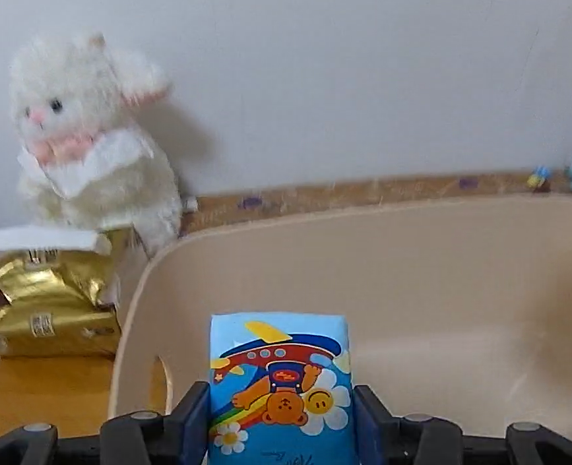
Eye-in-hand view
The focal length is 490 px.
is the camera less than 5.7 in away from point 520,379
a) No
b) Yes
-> a
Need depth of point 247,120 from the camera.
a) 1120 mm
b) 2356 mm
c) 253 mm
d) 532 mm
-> d
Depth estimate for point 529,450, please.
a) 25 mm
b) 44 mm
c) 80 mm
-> c
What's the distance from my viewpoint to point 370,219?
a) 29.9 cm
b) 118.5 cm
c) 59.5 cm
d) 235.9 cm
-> a
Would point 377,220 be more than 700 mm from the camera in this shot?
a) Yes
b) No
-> b
